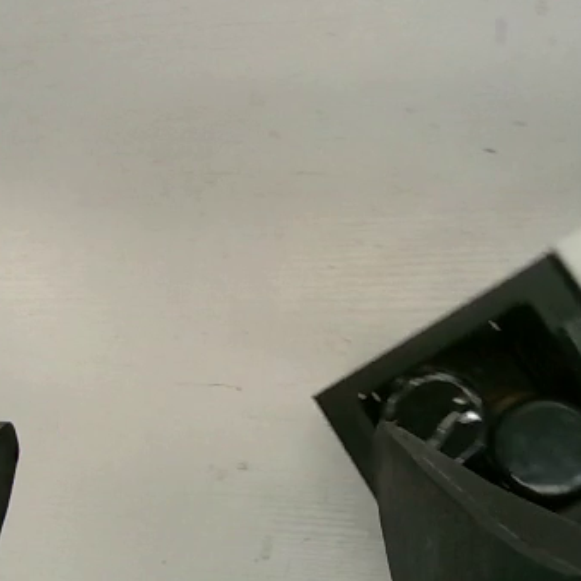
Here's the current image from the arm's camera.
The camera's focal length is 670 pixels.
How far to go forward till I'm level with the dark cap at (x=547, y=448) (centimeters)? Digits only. 5.1
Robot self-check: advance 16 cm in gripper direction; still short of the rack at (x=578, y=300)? No
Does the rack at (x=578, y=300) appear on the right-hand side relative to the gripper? Yes
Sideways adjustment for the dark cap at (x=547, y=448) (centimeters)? right by 12.8
